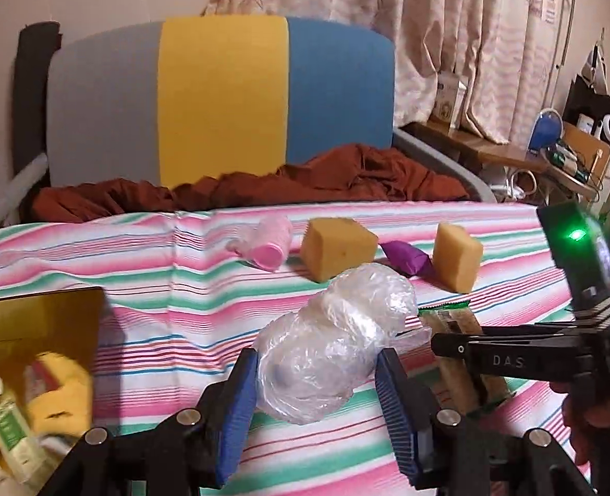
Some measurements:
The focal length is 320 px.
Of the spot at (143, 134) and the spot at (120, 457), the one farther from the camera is the spot at (143, 134).
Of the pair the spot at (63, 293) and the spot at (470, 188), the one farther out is the spot at (470, 188).
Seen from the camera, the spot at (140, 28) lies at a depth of 68.5 centimeters.
